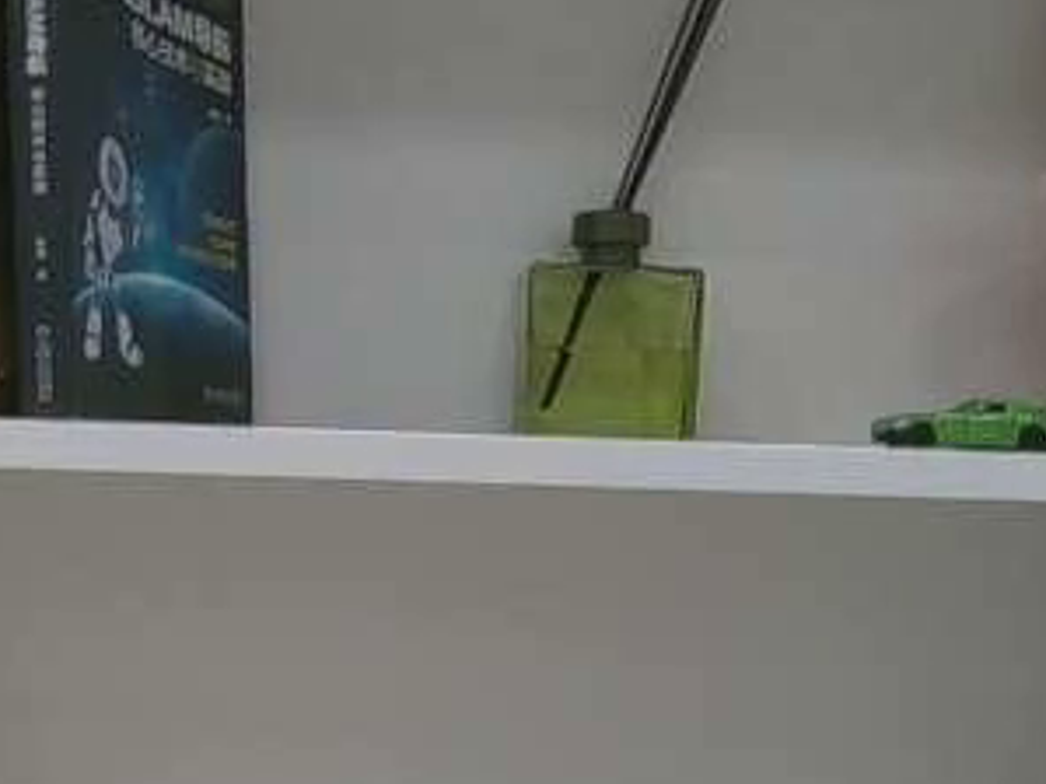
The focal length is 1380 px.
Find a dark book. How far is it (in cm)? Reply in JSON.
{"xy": [124, 1], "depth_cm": 60.2}
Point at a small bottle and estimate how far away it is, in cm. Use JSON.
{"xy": [613, 327], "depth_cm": 70.6}
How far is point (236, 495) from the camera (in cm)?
74.2
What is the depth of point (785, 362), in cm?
75.0
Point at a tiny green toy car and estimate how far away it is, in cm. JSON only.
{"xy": [981, 421], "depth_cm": 60.8}
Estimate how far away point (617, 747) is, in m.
0.767
